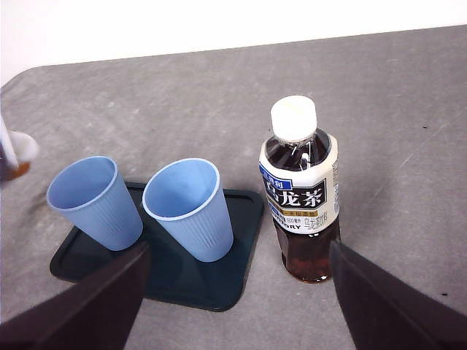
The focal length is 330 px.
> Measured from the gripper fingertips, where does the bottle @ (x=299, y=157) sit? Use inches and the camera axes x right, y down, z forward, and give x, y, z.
(1.6, -1.6, 4.3)
